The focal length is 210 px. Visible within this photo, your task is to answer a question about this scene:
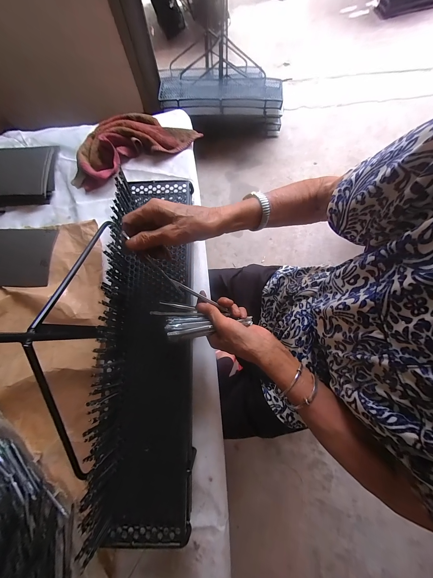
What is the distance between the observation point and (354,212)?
269 millimetres

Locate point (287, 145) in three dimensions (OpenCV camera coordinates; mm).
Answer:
(452, -916, 1365)

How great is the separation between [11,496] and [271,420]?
49.2cm

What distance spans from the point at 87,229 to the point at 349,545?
1493mm

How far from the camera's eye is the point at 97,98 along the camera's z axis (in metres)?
1.442

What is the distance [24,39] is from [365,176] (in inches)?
72.20

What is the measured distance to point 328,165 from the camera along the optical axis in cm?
136.0

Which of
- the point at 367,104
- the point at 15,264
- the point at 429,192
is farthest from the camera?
the point at 367,104

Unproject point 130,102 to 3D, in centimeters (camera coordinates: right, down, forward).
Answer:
(-61.4, -132.1, 152.2)

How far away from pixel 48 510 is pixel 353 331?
2.000 ft

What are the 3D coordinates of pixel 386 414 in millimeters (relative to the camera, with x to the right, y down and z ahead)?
(170, 125, 213)

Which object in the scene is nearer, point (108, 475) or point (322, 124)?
point (108, 475)

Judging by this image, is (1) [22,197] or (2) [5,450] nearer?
(2) [5,450]

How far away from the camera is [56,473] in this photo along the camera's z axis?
0.394m

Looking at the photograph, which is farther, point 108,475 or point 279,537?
point 279,537

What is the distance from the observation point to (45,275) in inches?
19.58

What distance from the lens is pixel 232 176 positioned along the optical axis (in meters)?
1.299

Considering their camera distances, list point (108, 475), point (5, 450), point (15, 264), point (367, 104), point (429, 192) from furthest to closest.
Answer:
point (367, 104) > point (15, 264) > point (5, 450) > point (108, 475) > point (429, 192)

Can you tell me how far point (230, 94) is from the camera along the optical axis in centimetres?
112.9

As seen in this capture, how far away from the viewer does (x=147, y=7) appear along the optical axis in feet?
5.562

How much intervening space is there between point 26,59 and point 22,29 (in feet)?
0.440

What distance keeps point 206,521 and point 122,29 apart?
5.657 ft

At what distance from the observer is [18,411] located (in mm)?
421
